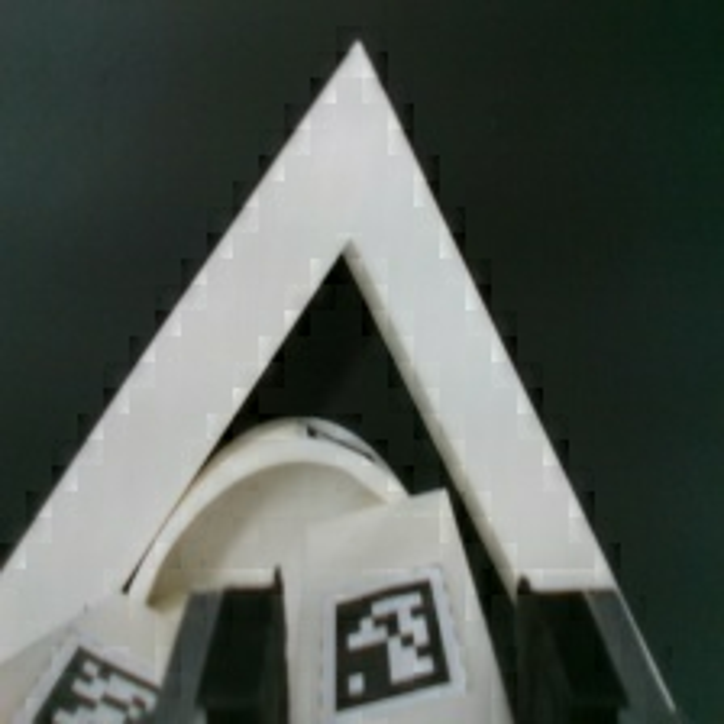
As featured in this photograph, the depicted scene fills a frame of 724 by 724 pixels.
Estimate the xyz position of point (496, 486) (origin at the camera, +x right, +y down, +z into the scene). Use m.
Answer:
(0.035, 0.020, 0.140)

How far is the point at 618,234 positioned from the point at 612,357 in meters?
0.024

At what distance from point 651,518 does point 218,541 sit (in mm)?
146

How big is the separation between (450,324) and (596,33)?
85mm

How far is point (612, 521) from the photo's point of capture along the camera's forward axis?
17.7 cm

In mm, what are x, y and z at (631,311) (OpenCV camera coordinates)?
(91, -9, 176)

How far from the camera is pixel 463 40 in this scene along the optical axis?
0.542 feet

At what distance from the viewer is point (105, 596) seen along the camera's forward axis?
0.126 metres

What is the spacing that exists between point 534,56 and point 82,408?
154 millimetres

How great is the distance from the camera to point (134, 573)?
13.1 centimetres

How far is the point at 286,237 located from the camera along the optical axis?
129 millimetres

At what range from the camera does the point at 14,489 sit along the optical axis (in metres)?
0.149

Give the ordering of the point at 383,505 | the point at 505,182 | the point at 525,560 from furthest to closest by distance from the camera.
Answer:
the point at 505,182, the point at 525,560, the point at 383,505

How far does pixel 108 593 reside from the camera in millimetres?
126

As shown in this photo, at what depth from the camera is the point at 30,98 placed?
0.484 feet

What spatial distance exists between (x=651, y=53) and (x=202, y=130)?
14.9 cm

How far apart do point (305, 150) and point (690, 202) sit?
13.7 cm

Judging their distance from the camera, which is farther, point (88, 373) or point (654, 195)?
point (654, 195)

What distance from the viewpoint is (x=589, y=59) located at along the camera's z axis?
6.74 inches

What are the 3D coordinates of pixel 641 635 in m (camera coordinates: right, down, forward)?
(0.096, 0.055, 0.180)

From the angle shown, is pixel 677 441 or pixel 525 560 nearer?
pixel 525 560

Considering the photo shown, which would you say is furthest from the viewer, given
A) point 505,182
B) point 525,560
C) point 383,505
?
point 505,182

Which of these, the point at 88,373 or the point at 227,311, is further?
the point at 88,373
